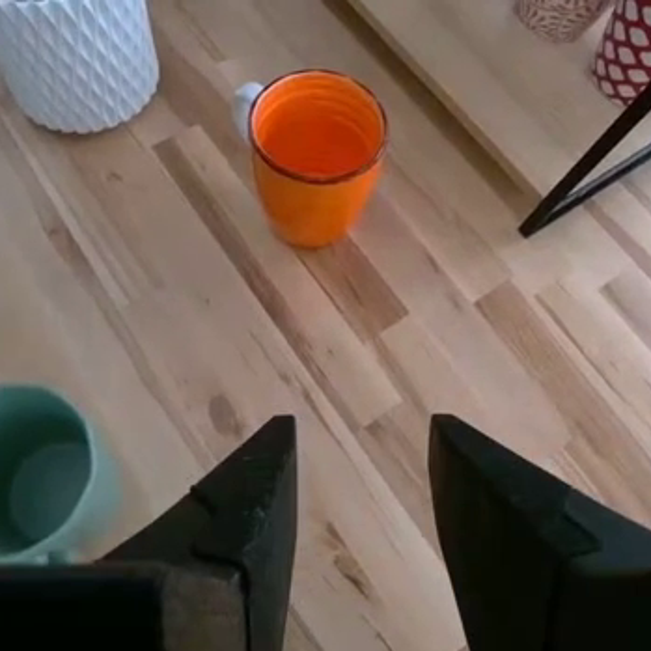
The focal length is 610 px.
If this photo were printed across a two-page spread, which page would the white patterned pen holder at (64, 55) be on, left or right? left
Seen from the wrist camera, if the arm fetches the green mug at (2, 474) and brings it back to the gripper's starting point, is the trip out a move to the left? yes
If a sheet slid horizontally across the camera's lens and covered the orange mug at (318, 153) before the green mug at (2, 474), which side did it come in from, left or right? right
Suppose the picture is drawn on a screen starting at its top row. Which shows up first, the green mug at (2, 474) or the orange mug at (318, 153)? the orange mug
